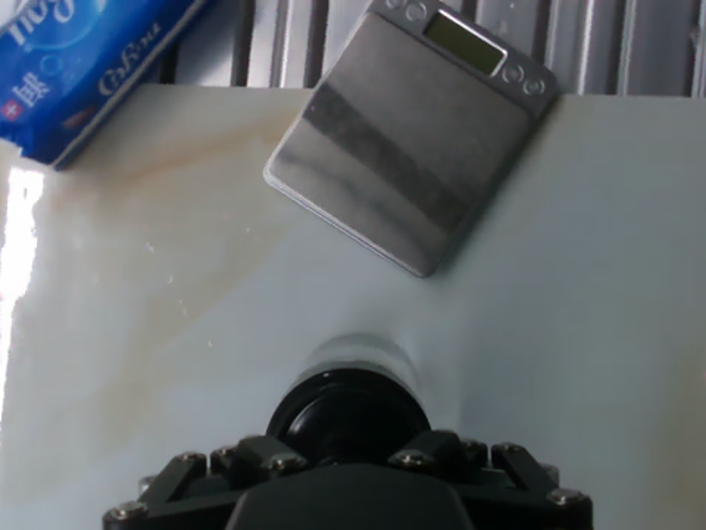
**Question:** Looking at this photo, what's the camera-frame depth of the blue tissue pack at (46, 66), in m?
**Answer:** 0.319 m.

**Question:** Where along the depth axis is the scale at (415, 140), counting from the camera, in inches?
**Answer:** 13.3 in.

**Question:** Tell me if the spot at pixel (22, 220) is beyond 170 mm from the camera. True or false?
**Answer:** True.

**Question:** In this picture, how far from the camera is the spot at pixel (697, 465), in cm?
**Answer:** 34.5 cm.

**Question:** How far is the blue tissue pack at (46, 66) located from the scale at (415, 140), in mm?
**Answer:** 182 mm.

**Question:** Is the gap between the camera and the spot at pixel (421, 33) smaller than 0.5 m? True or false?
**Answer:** True.

